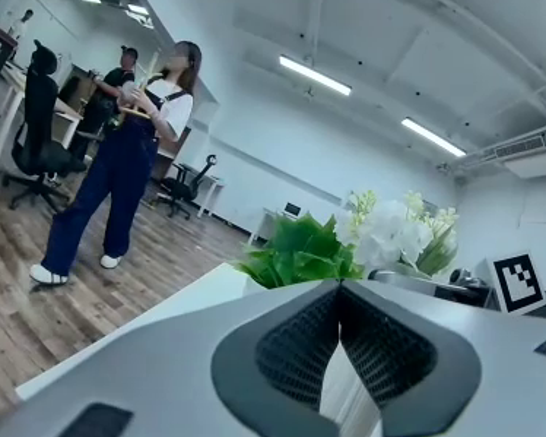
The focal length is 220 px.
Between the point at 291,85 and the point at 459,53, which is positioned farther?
the point at 291,85

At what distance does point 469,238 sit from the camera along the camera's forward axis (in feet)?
10.278

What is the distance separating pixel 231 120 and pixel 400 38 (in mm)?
3334

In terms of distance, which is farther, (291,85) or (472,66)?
(291,85)

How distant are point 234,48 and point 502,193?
5868 millimetres

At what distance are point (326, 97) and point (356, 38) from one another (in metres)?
1.442

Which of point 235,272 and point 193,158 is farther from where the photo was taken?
point 193,158

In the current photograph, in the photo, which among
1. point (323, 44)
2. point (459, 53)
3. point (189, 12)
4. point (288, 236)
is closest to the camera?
point (288, 236)

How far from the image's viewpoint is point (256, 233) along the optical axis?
4148 millimetres

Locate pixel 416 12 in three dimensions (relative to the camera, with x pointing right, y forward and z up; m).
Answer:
(1.337, 1.275, 2.066)

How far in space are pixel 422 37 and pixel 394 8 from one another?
505 millimetres

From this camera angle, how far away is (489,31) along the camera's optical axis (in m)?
0.949

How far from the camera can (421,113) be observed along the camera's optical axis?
272.6 centimetres

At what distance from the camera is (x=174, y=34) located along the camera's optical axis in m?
2.390

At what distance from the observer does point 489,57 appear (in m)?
1.159

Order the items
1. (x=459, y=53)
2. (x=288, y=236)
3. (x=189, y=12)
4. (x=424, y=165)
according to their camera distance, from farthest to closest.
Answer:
(x=424, y=165) → (x=189, y=12) → (x=459, y=53) → (x=288, y=236)

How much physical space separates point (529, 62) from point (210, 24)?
444.5 cm

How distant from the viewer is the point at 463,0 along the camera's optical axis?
3.052 feet

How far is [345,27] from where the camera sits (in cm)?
219.5

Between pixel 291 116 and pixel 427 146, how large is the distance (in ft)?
9.213

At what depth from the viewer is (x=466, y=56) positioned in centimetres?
145.1

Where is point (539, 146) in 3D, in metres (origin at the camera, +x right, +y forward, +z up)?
(3.192, 1.336, 0.699)

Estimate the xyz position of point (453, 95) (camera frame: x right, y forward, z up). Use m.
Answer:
(2.598, 2.175, 1.751)
